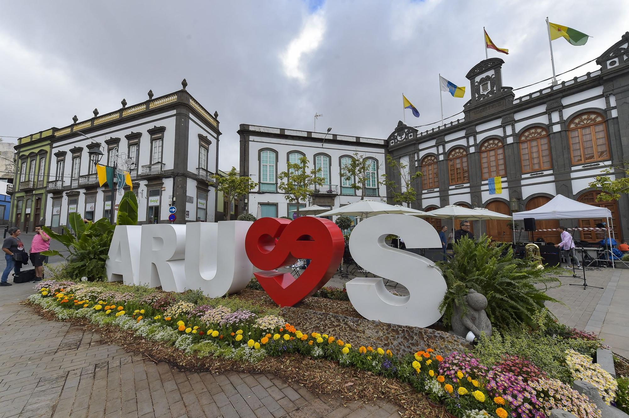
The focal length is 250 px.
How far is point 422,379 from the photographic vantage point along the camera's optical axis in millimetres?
2398

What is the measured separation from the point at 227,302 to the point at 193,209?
705 inches

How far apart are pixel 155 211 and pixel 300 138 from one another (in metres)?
13.2

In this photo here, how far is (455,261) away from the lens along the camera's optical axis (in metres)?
3.48

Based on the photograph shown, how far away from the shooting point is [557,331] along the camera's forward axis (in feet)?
10.1

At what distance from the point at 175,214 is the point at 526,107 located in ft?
81.1

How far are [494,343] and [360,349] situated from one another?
4.62ft

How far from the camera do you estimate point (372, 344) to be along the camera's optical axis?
3010 millimetres

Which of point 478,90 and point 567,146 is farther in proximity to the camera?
point 478,90

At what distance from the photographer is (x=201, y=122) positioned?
21812 millimetres

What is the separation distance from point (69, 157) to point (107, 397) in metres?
31.0

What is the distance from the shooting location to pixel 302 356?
9.83 feet

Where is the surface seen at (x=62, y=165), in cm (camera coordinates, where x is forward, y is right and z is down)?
(2428, -2429, -418)

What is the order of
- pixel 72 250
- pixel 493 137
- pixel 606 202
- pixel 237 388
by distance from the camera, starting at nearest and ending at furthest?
pixel 237 388 → pixel 72 250 → pixel 606 202 → pixel 493 137

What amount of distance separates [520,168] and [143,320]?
20.4 metres

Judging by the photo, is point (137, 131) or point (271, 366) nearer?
point (271, 366)

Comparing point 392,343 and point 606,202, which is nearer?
point 392,343

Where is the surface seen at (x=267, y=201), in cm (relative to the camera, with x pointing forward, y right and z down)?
(2147, -397, -67)

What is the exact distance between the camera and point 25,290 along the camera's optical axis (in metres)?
6.74

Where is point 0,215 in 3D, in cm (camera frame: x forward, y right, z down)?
(3097, -3850, 85)

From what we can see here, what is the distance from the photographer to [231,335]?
3.33 m

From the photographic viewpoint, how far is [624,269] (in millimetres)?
9070

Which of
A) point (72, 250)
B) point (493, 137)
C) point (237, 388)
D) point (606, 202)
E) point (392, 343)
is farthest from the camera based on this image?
point (493, 137)
